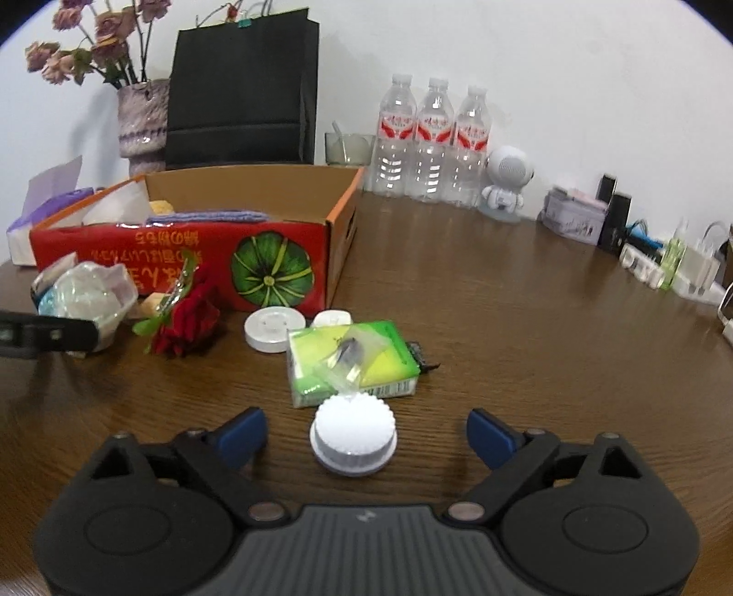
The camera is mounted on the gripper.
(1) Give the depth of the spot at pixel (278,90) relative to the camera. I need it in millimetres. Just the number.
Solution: 411
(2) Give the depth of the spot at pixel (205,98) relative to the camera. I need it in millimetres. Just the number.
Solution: 418
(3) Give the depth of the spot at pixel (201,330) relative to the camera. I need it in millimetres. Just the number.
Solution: 187
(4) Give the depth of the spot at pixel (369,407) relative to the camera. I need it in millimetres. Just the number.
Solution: 159
